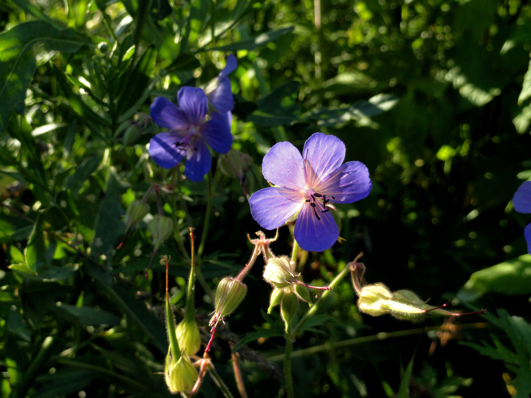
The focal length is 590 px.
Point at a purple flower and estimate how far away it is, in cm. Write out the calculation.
Pixel: (309, 189)
Endpoints: (265, 228), (344, 153)
Apparent size = sqrt((344 - 265)**2 + (228 - 153)**2) = 109 px
Physical size ~ 3.2 cm
Depth = focal length * physical size / apparent size = 590 * 3.2 / 109 = 17.3 cm
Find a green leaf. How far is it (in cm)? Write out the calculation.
Pixel: (254, 40)
Endpoints: (200, 51), (293, 31)
Apparent size = sqrt((293 - 200)**2 + (51 - 31)**2) = 95 px
Physical size ~ 3.9 cm
Depth = focal length * physical size / apparent size = 590 * 3.9 / 95 = 24.2 cm
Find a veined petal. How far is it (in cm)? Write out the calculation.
Pixel: (322, 156)
Endpoints: (310, 186), (331, 135)
Apparent size = sqrt((331 - 310)**2 + (186 - 135)**2) = 55 px
Physical size ~ 1.6 cm
Depth = focal length * physical size / apparent size = 590 * 1.6 / 55 = 17.2 cm
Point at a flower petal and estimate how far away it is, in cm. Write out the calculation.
Pixel: (273, 207)
Endpoints: (250, 209), (301, 203)
Apparent size = sqrt((301 - 250)**2 + (209 - 203)**2) = 51 px
Physical size ~ 1.5 cm
Depth = focal length * physical size / apparent size = 590 * 1.5 / 51 = 17.4 cm
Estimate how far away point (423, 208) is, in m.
0.320
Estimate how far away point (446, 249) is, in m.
0.287
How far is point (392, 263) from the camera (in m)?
0.299
